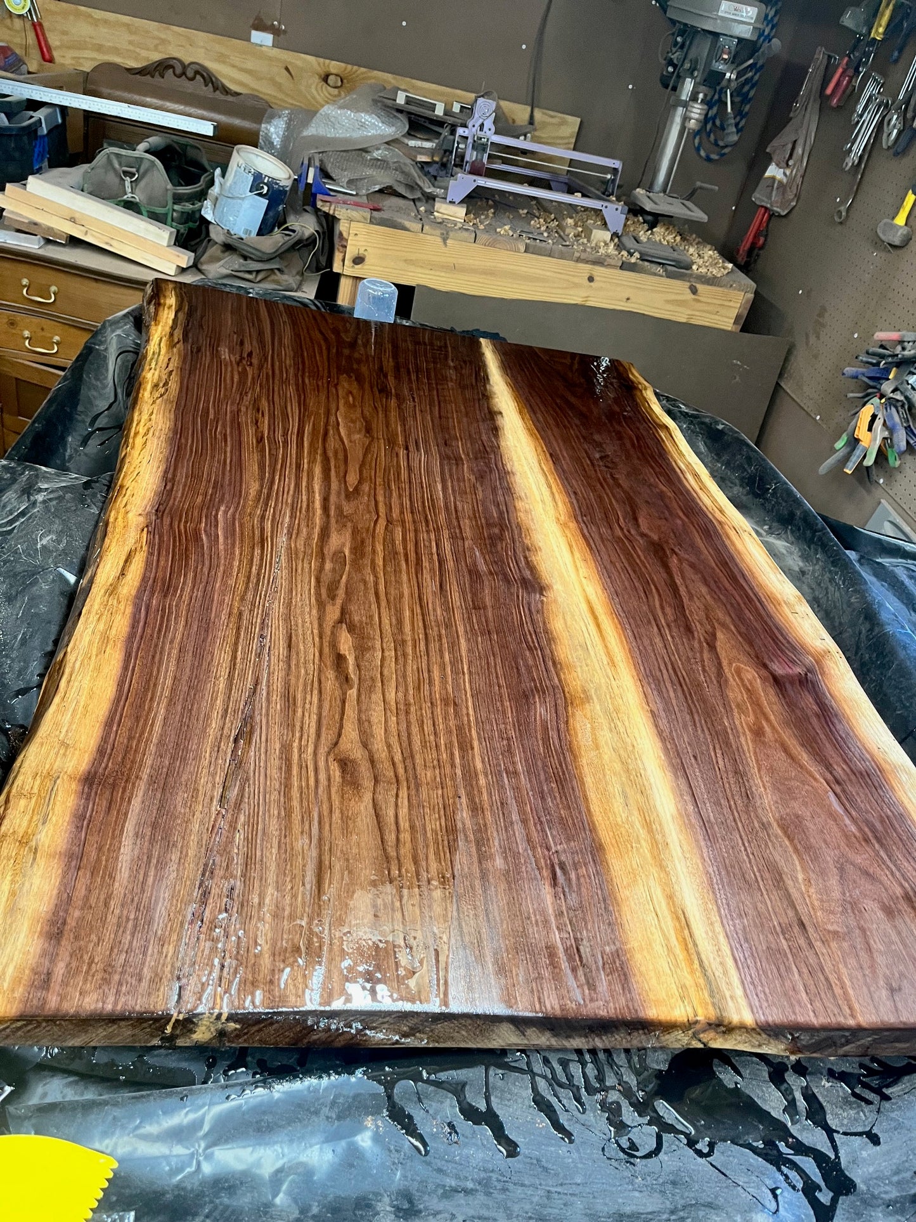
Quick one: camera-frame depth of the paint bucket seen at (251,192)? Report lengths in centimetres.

243.6cm.

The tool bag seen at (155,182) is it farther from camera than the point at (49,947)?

Yes.

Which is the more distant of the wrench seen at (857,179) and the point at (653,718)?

The wrench seen at (857,179).

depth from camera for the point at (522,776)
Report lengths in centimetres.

122.5cm.

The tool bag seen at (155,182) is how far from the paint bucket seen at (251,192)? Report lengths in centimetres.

22.8cm.

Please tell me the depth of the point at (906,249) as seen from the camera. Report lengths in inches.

89.7in.

